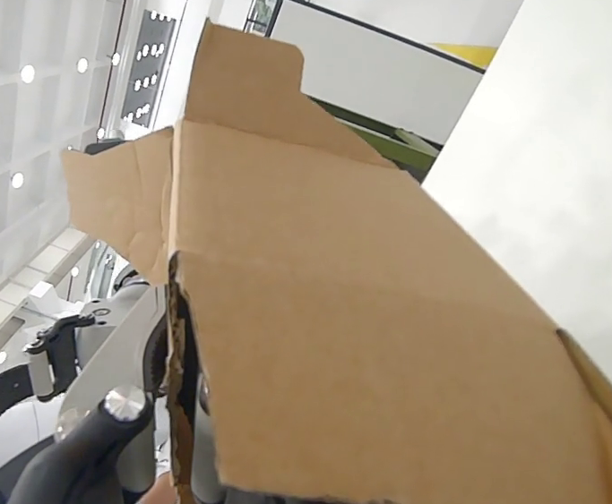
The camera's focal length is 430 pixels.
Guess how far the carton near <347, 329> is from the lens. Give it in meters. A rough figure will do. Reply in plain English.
The camera sees the carton near <347, 329> at a depth of 0.09 meters.

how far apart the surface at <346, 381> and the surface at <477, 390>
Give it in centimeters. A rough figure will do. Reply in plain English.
Measured point to point, the surface at <346, 381> and the surface at <477, 390> are 3 centimeters apart.

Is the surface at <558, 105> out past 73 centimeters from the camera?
No.

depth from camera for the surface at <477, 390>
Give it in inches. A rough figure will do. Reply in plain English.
The distance between the lens and the surface at <477, 390> is 3 inches.

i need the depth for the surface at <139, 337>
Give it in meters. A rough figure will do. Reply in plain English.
Seen from the camera, the surface at <139, 337> lies at a depth of 0.10 meters.

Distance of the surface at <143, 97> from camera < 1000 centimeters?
Yes.

